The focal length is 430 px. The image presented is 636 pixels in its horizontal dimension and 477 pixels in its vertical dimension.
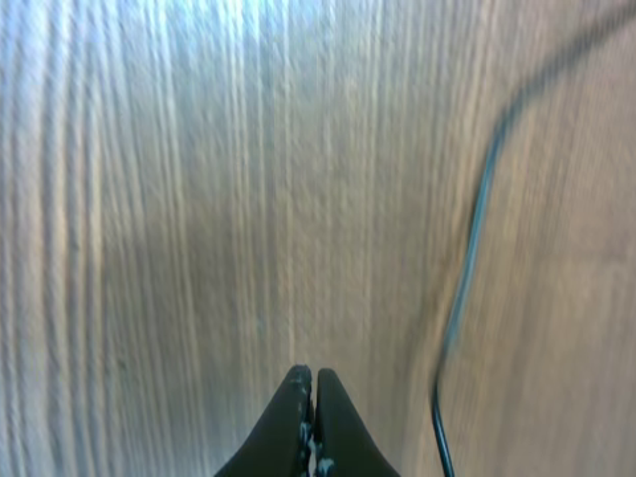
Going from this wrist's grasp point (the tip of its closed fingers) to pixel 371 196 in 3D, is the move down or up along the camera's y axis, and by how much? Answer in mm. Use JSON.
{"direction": "up", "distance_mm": 50}

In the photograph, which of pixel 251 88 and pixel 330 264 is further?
pixel 330 264

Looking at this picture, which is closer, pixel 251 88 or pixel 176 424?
pixel 251 88

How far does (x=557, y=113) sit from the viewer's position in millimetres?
173

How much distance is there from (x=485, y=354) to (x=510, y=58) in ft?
0.406

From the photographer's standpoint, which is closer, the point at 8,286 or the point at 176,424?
the point at 8,286

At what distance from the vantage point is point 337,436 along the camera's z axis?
0.210 ft

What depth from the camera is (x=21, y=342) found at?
0.141 metres

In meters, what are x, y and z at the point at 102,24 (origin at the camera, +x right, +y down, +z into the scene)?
(-0.064, -0.063, 0.126)

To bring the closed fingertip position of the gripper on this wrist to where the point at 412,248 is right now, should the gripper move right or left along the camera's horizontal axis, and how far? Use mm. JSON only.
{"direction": "right", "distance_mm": 38}

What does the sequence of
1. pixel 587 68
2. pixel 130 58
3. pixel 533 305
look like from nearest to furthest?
pixel 130 58 < pixel 587 68 < pixel 533 305

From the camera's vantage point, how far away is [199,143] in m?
0.141

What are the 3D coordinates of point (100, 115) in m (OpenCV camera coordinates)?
(-0.067, -0.038, 0.131)

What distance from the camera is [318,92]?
14.7 centimetres

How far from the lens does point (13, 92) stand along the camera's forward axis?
0.408 ft

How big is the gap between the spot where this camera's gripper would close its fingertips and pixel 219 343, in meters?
0.073

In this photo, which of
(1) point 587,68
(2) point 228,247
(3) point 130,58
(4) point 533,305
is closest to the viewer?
(3) point 130,58

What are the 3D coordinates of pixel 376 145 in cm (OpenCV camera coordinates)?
(2.1, -3.4, 15.6)

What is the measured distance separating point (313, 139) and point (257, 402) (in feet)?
0.337

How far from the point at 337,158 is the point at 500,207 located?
73mm

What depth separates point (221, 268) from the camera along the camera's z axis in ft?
0.499

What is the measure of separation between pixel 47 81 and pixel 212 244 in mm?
69

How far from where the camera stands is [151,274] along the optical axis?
0.147 metres

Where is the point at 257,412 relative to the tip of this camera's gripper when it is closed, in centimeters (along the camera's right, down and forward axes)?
(-2.3, 3.5, 7.4)

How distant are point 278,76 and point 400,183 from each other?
59 mm

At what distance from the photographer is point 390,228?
0.543ft

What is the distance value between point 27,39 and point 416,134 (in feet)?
0.417
